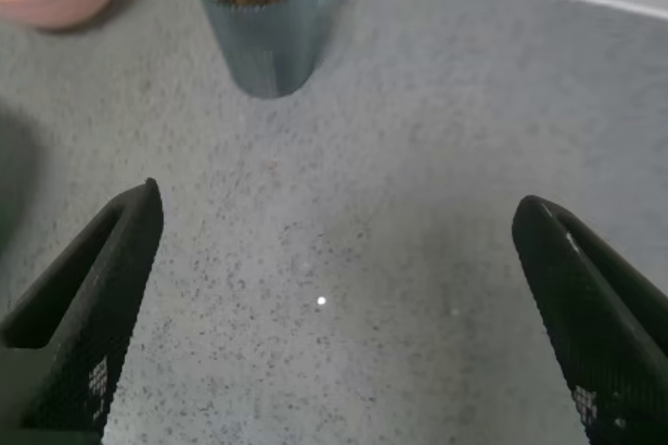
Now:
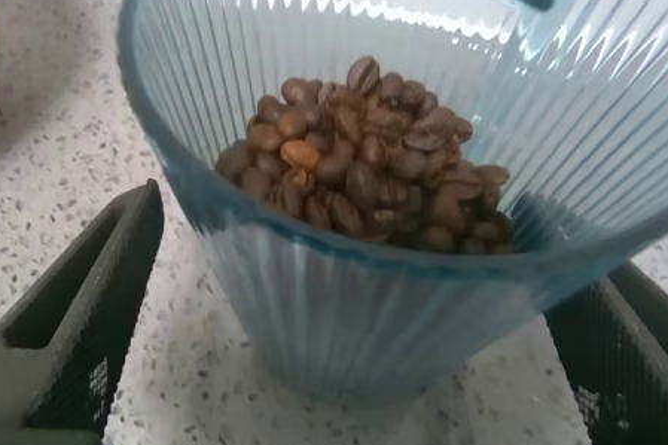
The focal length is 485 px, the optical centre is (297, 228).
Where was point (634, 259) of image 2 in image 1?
[389, 51]
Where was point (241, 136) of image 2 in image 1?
out of view
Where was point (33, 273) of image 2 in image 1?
[147, 54]
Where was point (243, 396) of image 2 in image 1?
[226, 94]
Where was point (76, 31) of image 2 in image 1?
out of view
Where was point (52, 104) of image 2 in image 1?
out of view
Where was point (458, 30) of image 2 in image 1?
out of view
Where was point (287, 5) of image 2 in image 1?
out of view
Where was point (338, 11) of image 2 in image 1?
out of view
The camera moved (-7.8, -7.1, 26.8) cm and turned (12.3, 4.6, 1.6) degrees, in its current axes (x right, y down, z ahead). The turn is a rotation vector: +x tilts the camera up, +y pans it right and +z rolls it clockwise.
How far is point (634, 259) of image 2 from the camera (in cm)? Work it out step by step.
Match in image 1: (389, 51)
Lens distortion: small
Corrected for the turn = (389, 51) rotated by (-12.3, -4.6, -1.6) degrees = (342, 162)
Shift in x = 342 - 634 = -292 px
Pixels from centre = 342 - 297 = 45 px
Depth = (focal length · move right - pixels from centre · move ahead) / shift = (485 · (-7.8) - 45 · 26.8) / (-292) = (-3783 - 1206) / (-292) = -4989 / (-292) = 17.1 cm
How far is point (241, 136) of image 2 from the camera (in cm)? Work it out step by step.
Match in image 1: out of view, so can't triangulate
Depth ≈ 13.0 cm
